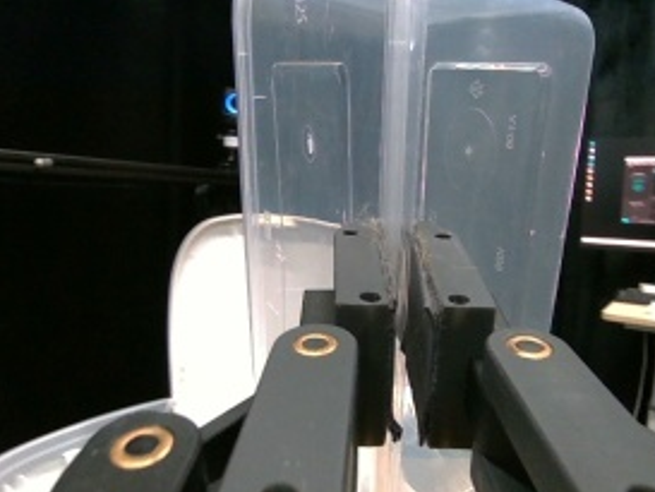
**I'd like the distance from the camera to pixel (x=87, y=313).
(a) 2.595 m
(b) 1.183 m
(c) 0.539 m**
(b)

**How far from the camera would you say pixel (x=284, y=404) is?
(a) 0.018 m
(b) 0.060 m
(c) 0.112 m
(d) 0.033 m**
(b)

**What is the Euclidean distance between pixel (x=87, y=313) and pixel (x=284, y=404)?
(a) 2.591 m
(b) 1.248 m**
(b)

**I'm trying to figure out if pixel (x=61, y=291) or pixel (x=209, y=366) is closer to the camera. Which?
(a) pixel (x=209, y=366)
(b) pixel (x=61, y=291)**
(a)

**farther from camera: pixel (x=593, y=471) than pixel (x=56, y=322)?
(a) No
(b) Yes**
(a)

